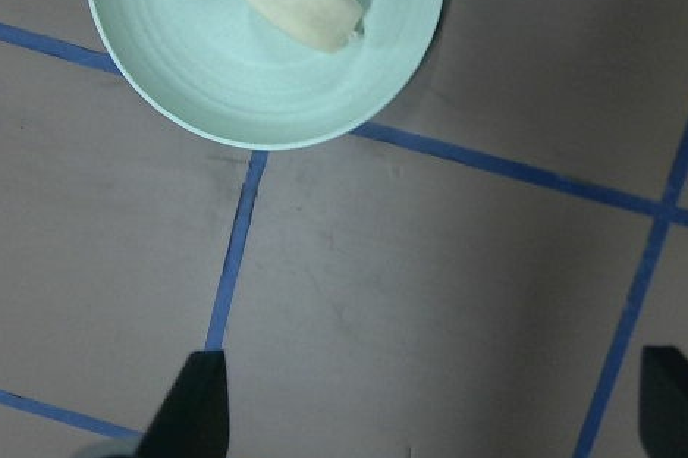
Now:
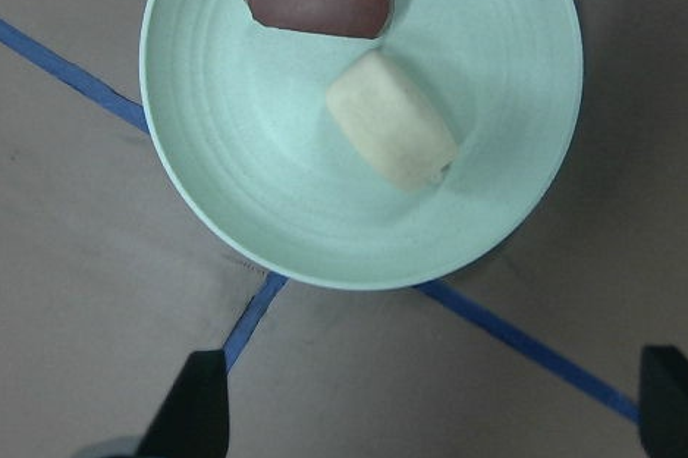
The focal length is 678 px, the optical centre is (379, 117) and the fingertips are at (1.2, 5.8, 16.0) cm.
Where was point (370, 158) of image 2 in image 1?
[300, 41]
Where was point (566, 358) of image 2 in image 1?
[508, 159]
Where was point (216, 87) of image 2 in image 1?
[161, 19]
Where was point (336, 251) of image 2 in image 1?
[294, 122]
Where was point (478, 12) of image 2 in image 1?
out of view
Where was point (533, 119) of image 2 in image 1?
out of view
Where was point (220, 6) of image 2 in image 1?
out of view
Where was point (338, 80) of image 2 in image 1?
out of view
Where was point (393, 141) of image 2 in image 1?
[310, 16]
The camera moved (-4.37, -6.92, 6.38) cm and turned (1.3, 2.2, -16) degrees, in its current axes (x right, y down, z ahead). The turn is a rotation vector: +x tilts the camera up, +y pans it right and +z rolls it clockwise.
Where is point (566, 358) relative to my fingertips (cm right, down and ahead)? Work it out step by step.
Match in image 1: (508, 159)
Lens distortion: small
With the camera's turn undone = (508, 159) rotated by (-1.3, -2.2, 16) degrees = (463, 204)
Shift in y = 204 - 358 = -154 px
Pixels from centre = 204 - 117 = 87 px
Depth = (focal length * move down - pixels from centre * move ahead) / shift = (678 * (-6.92) - 87 * 6.38) / (-154) = (-4691.76 - 555.06) / (-154) = -5246.82 / (-154) = 34.1 cm
Right of the camera = (x - centre x) * depth / focal length = (566 - 379) * 34.1 / 678 = 9.4 cm
Down from the camera = (y - centre y) * depth / focal length = (358 - 117) * 34.1 / 678 = 12.1 cm
From the fingertips = (right, down, depth) - fingertips = (9.4, 12.1, 34.1) - (1.2, 5.8, 16.0) = (8.2, 6.3, 18.1) cm
Would closing now pinch that exact spot? no
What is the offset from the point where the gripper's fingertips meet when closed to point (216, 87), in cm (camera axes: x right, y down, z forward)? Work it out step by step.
Match in image 1: (161, 19)
Lens distortion: small
With the camera's turn undone = (161, 19) rotated by (-1.3, -2.2, 16) degrees = (167, -27)
Shift in y = -27 - 87 = -114 px
Pixels from centre = -27 - 117 = -144 px
Depth = (focal length * move down - pixels from centre * move ahead) / shift = (678 * (-6.92) - (-144) * 6.38) / (-114) = (-4691.76 - (-918.72)) / (-114) = -3773.04 / (-114) = 33.1 cm
Right of the camera = (x - centre x) * depth / focal length = (216 - 379) * 33.1 / 678 = -8.0 cm
Down from the camera = (y - centre y) * depth / focal length = (87 - 117) * 33.1 / 678 = -1.5 cm
From the fingertips = (right, down, depth) - fingertips = (-8.0, -1.5, 33.1) - (1.2, 5.8, 16.0) = (-9.2, -7.3, 17.1) cm
Would closing now pinch that exact spot? no
